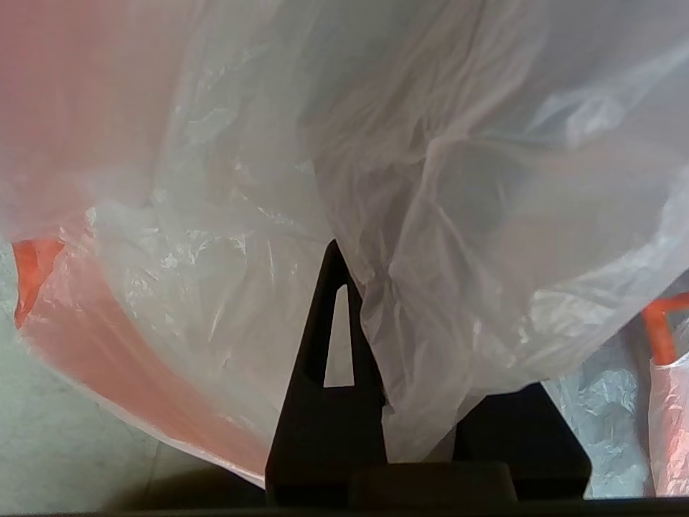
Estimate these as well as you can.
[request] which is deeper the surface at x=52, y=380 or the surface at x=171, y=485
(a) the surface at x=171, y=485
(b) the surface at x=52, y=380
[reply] a
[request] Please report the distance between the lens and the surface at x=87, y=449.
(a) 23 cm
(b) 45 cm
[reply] b
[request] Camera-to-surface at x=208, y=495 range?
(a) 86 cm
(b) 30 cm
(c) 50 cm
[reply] c
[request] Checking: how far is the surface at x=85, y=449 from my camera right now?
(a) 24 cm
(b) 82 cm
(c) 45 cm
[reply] c
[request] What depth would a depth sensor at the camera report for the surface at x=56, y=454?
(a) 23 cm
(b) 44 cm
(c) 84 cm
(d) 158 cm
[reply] b
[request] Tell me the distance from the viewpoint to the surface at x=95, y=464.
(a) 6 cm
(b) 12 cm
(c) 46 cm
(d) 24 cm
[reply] c
